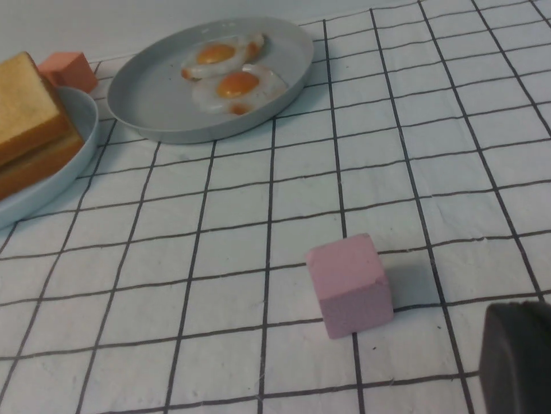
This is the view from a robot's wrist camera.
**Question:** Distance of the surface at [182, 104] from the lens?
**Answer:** Roughly 46.2 cm.

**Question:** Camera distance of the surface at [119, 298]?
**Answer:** Roughly 32.1 cm.

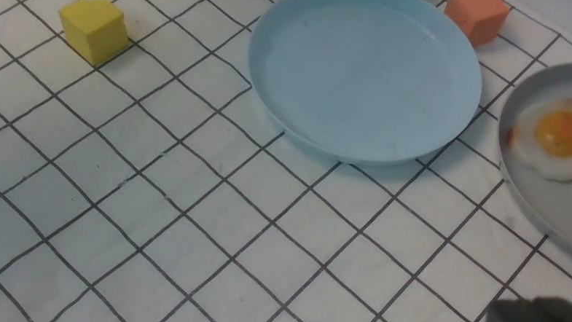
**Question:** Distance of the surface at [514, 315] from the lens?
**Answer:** Roughly 10.2 cm.

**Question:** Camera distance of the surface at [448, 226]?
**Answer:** Roughly 47.6 cm.

